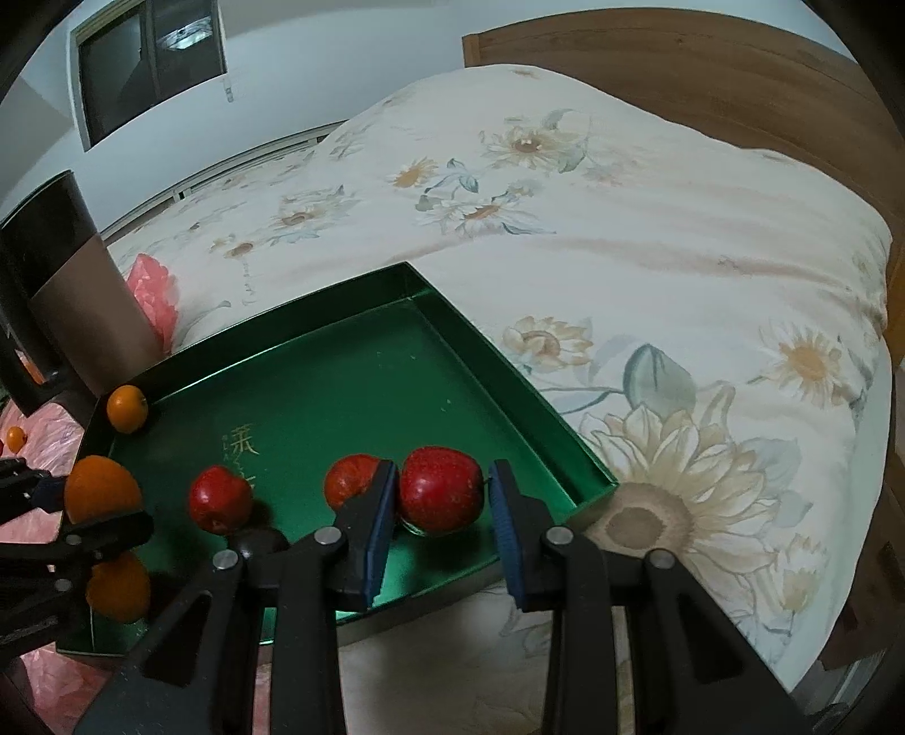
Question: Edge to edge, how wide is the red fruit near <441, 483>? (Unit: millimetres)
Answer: 27mm

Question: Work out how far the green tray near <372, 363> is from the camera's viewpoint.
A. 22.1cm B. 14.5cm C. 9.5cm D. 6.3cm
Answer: A

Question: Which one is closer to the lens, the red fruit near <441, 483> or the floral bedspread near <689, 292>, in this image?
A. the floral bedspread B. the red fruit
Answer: B

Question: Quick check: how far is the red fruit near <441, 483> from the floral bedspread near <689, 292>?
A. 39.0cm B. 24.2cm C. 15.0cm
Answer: B

